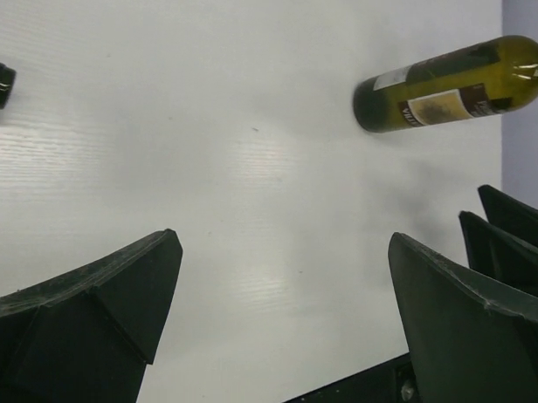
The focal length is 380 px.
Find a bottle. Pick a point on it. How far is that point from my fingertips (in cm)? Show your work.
Where the fingertips would meet: pixel (283, 240), depth ≈ 14.9 cm
Bottle: pixel (481, 80), depth ≈ 36.5 cm
Ahead = object depth - fingertip depth = 36.5 - 14.9 = 21.6 cm
Right of the fingertips ≈ 18.6 cm
Down from the fingertips ≈ -13.0 cm
Distance = √(ahead² + right² + down²) = √(21.6² + 18.6² + (-13.0)²) = 31.3 cm
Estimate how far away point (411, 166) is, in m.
0.575
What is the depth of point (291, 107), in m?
0.431
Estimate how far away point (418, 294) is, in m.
0.114
